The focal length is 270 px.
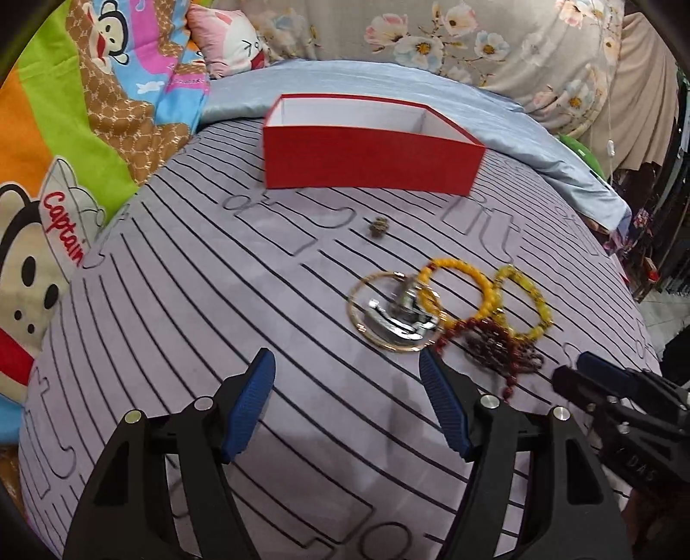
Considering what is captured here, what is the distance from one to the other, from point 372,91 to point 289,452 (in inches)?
25.63

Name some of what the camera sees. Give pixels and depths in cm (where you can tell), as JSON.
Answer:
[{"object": "red box", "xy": [371, 162], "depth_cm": 23.3}, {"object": "gold bangle", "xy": [358, 324]}, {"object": "bed", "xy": [181, 302], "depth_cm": 15.4}]

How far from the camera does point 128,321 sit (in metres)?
0.14

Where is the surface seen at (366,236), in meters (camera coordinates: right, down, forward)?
(0.017, -0.035, 0.211)

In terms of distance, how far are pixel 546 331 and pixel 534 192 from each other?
0.28 m

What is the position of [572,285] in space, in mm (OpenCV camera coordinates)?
(237, 6, 200)

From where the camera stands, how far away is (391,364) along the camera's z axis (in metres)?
0.14

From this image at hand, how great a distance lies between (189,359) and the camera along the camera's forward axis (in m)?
0.13

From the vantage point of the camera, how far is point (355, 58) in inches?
33.80

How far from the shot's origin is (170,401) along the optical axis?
0.11 meters

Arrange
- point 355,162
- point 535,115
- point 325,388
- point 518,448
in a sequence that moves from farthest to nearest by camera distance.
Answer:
point 535,115 > point 355,162 > point 325,388 > point 518,448

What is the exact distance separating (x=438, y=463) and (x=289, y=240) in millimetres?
180

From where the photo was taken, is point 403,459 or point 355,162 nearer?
point 403,459

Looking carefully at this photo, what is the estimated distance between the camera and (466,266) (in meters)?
0.20

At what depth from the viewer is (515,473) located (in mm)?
97

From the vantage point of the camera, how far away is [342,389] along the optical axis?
13.2 centimetres

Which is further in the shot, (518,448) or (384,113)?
(384,113)

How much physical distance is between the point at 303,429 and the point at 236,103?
0.50 meters
